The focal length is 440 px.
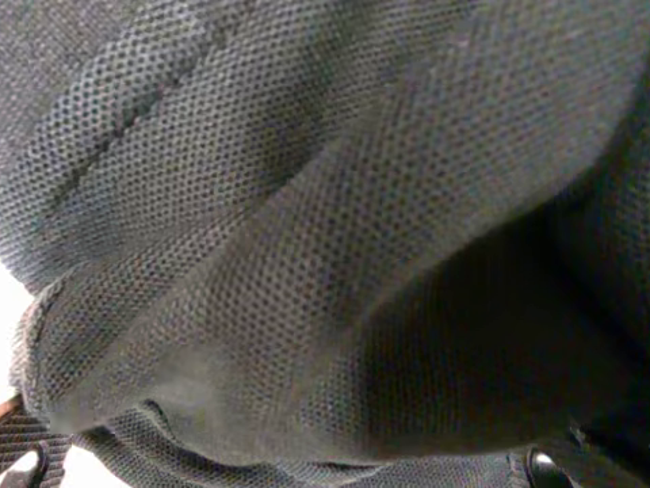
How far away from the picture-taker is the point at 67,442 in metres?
0.088

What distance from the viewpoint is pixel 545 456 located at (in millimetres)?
83

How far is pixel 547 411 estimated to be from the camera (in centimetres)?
7.8

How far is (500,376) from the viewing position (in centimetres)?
7.6

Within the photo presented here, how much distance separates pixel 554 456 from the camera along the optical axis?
0.079 m

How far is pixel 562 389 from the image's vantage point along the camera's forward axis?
0.076 metres
